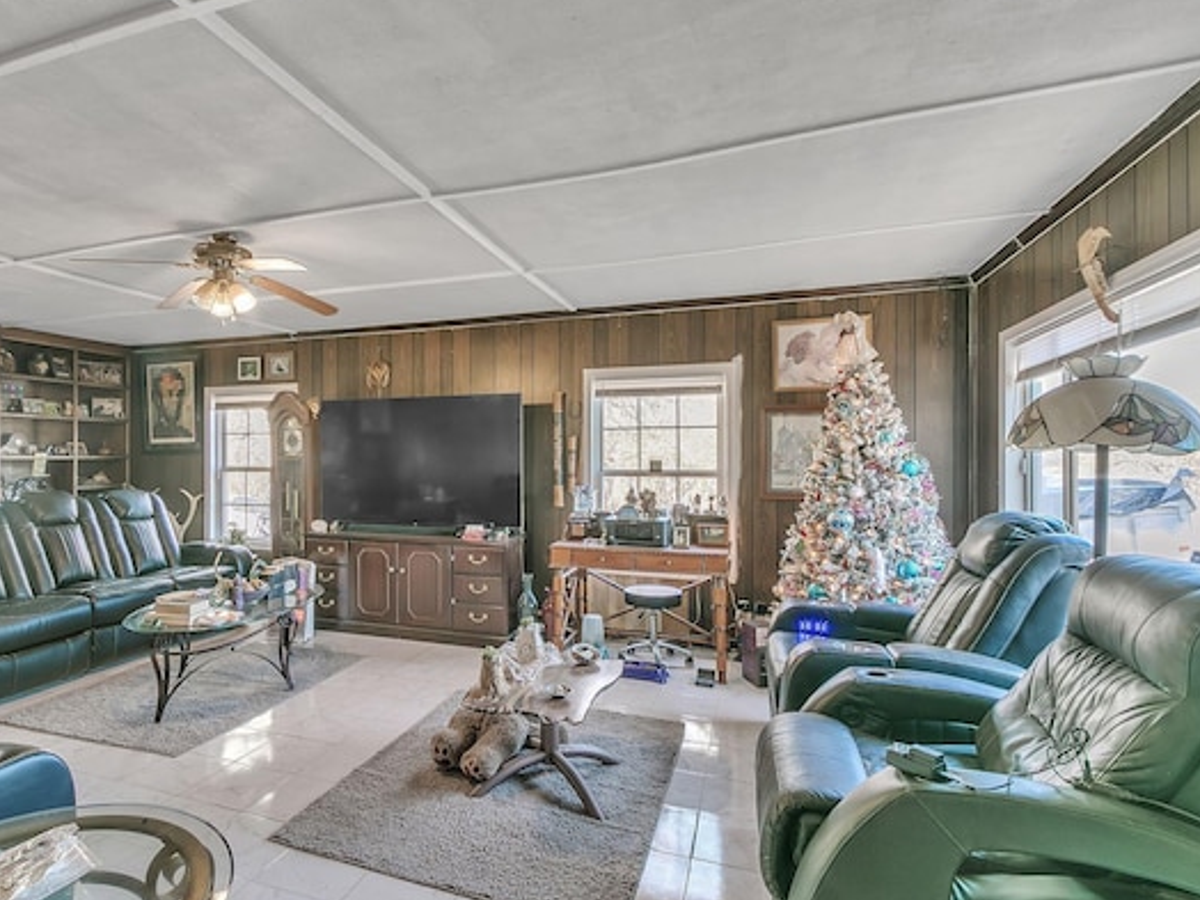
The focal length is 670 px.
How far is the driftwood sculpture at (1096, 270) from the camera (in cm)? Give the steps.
Opposite edges: (1099, 226), (1109, 323)
Actual span ≈ 37.2 cm
Span in the image = √((1109 − 1099)² + (323 − 226)²) = 98 px
Depth = focal length × actual span ÷ span in the image = 670 × 37.2 ÷ 98 = 254.3 cm
